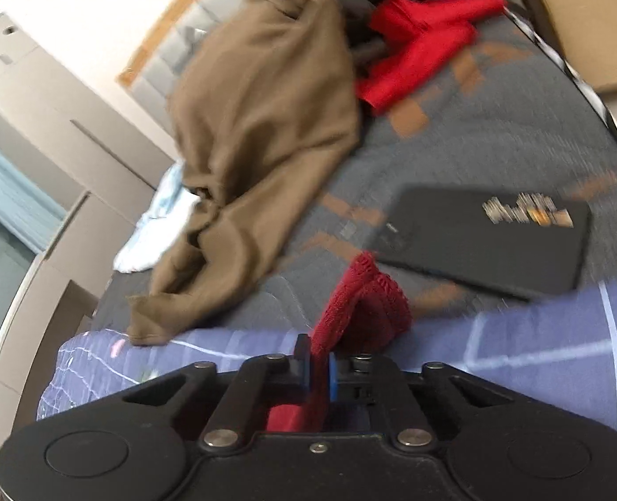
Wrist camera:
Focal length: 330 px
The distance between the lens and the brown garment at pixel 262,135 is 41.5 cm.
Of the two, the bright red garment at pixel 421,47 and the spot at 182,104, the one nearest the camera is the bright red garment at pixel 421,47.
In this photo, of the black phone at pixel 483,241 and the spot at 287,46, the more distant one is the spot at 287,46.
The nearer to the camera, of the spot at 65,322 and the spot at 563,170, is the spot at 563,170.
